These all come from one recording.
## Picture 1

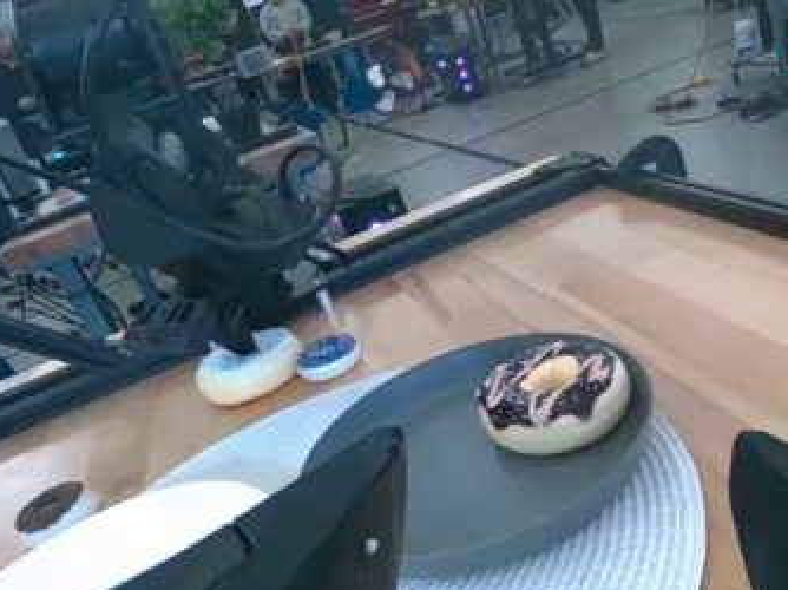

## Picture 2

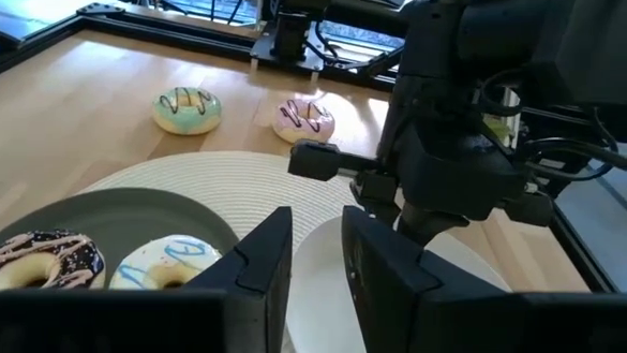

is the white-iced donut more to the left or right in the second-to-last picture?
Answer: right
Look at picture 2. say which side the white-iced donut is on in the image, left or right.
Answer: left
